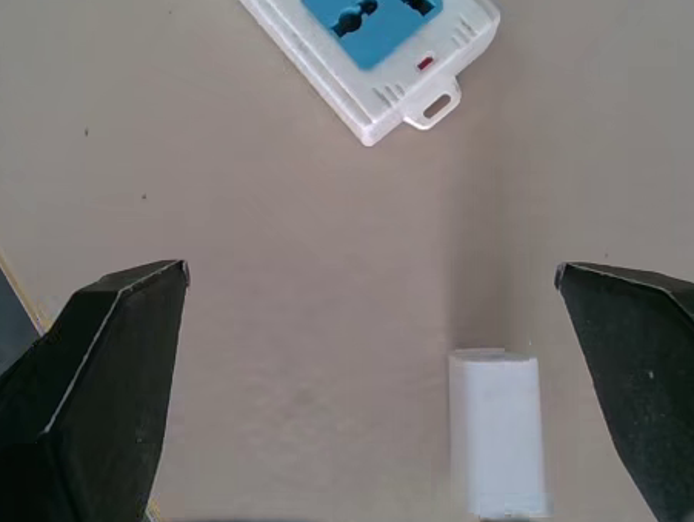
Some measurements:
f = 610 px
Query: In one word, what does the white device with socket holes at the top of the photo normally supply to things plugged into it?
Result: Electricity
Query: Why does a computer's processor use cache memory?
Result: It keeps frequently used data close by so the processor can reach it faster than from main memory.
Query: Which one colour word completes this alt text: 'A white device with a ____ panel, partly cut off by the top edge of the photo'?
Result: Blue
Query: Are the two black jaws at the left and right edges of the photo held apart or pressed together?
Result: The two black jaws are held apart.
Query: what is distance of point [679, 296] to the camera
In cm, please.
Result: 7.6 centimetres
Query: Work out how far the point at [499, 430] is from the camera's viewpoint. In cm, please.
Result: 18.6 centimetres
